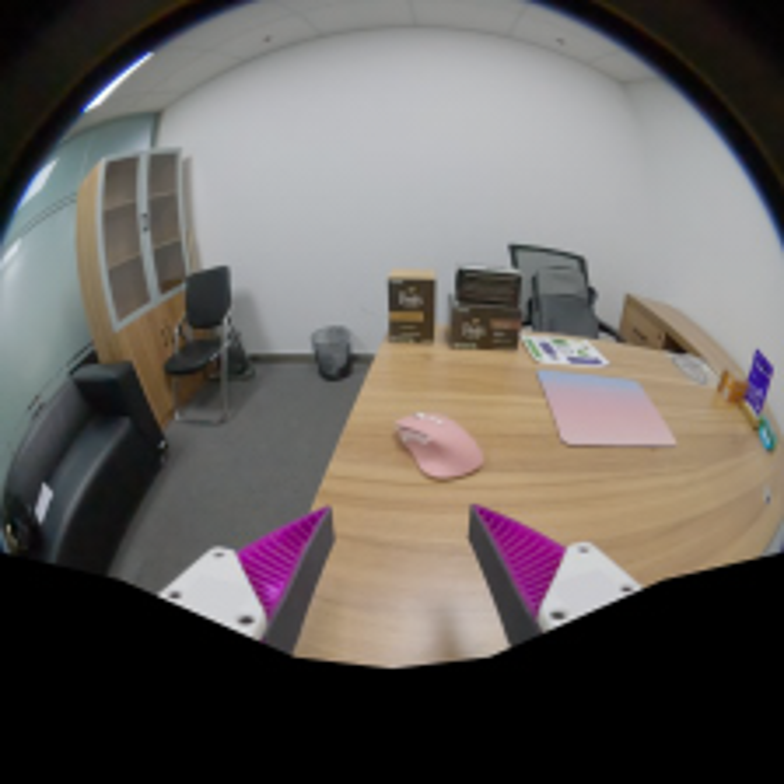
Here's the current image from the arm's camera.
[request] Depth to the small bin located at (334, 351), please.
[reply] Maybe 70.9 inches.
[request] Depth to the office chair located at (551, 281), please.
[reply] Maybe 46.3 inches.
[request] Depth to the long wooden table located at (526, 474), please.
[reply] Maybe 13.6 inches.
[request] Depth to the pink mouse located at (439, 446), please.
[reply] Maybe 14.9 inches.
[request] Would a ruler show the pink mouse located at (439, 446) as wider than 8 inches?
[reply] No.
